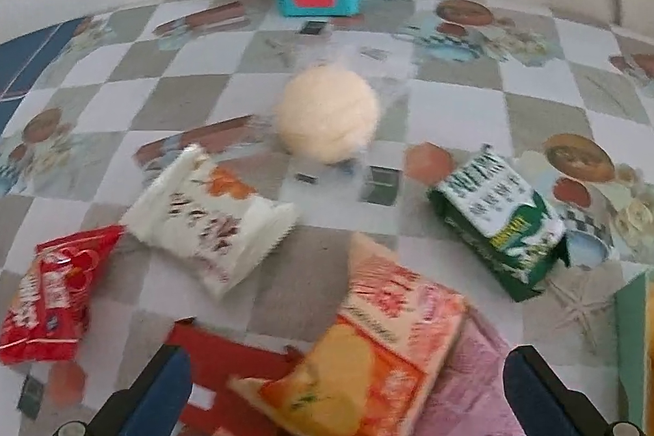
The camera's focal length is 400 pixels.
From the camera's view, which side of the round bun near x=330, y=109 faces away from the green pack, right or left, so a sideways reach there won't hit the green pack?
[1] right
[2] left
[2]
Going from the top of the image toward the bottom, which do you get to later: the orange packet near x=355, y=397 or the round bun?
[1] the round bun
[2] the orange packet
[2]
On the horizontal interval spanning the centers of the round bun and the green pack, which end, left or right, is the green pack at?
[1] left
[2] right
[2]
